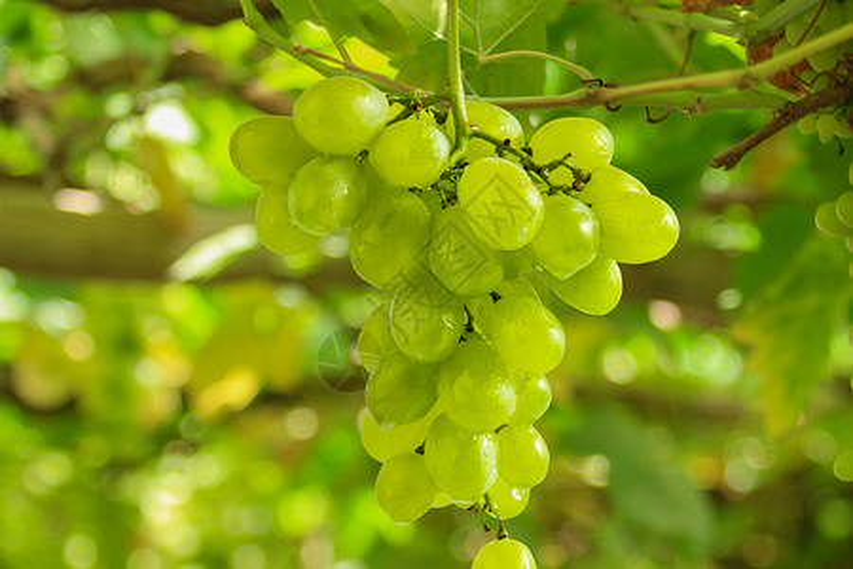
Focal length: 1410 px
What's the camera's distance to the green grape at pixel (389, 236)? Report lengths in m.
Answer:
0.329 m
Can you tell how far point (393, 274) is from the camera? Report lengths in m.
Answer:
0.338 m
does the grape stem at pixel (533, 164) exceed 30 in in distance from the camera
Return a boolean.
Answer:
False
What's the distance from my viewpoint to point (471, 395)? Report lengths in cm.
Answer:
31.7 cm
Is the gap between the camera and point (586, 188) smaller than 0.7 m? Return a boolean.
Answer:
True
